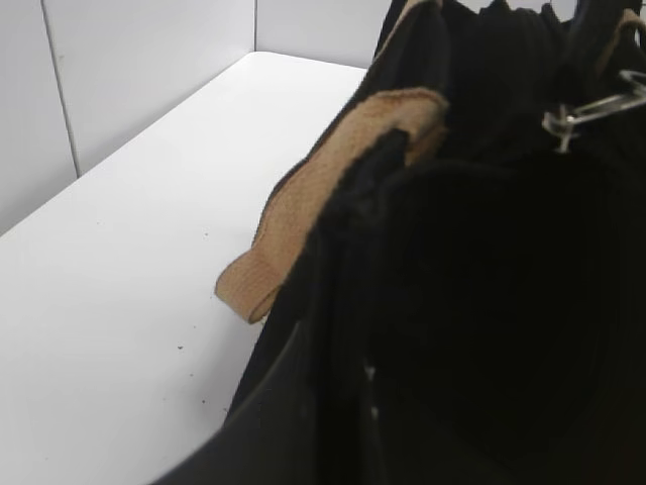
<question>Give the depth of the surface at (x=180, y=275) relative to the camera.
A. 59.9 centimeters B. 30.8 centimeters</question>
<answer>B</answer>
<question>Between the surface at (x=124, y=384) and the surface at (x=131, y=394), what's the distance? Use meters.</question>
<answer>0.008 meters</answer>
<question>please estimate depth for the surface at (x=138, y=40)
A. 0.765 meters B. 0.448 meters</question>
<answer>B</answer>
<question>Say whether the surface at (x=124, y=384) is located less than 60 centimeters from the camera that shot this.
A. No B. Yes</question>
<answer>B</answer>
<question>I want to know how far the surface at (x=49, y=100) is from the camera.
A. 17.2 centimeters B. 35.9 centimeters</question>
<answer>B</answer>
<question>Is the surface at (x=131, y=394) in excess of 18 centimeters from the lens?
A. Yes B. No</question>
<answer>A</answer>
